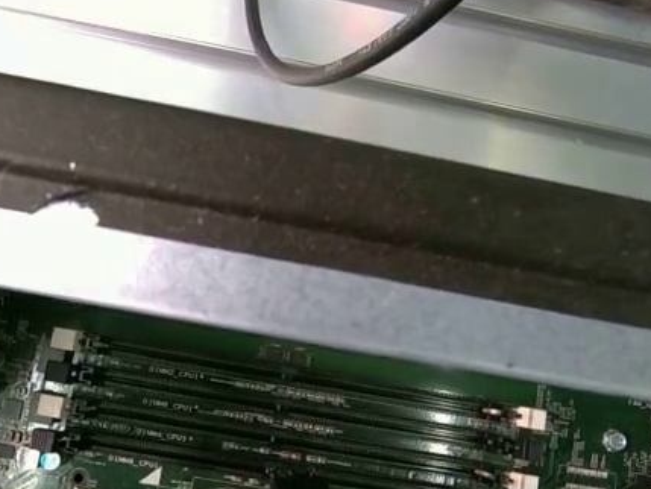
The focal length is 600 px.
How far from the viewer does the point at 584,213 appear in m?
0.059

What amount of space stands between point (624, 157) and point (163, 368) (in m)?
0.201

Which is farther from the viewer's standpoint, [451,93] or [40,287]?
[451,93]

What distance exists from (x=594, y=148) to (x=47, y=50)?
0.218 metres

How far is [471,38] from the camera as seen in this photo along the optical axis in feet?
0.849

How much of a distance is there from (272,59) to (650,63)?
15.9cm

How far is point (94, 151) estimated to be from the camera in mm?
52

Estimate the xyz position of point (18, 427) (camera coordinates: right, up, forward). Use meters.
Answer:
(-0.100, -0.059, 0.183)

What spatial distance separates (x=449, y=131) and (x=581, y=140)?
0.055 m

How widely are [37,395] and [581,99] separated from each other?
0.237 m

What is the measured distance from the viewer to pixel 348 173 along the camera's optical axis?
55 mm

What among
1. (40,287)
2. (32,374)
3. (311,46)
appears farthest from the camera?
(311,46)

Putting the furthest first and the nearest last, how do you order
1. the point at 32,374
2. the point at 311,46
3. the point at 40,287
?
the point at 311,46
the point at 32,374
the point at 40,287

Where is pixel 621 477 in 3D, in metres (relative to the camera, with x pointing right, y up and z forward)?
(0.104, -0.082, 0.215)

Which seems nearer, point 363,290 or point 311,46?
point 363,290

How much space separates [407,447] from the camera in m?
0.201

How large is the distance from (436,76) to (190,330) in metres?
0.142

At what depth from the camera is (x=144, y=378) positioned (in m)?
0.191

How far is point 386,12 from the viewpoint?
0.254 m

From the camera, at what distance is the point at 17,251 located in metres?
0.051

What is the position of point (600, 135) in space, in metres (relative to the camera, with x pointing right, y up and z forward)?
(0.111, 0.043, 0.259)

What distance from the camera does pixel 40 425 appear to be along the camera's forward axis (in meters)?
0.181
